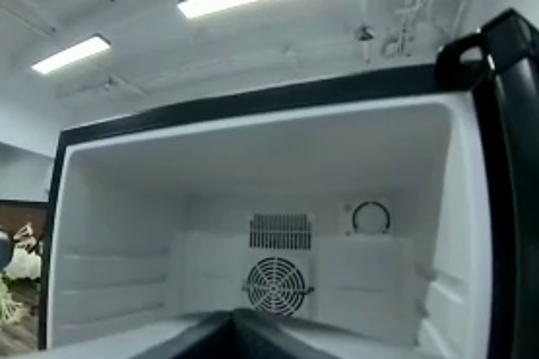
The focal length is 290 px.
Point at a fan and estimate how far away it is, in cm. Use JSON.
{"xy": [278, 284], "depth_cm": 36.6}
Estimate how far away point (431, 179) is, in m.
0.211
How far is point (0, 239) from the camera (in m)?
0.142
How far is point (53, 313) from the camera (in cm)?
26.2
